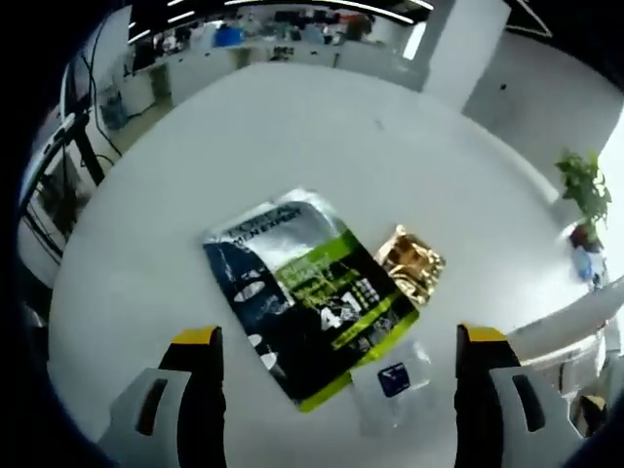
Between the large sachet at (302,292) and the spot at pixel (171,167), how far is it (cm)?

22.5 cm

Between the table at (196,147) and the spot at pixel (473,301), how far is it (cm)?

38.2 cm

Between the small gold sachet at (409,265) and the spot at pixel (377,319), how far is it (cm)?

6.1 cm

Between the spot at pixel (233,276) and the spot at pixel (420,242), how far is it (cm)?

17.6 cm

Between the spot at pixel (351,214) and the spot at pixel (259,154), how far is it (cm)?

13.4 cm

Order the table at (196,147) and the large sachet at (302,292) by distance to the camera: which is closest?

the large sachet

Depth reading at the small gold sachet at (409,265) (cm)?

17.9 cm

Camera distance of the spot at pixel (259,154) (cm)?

22.3 cm

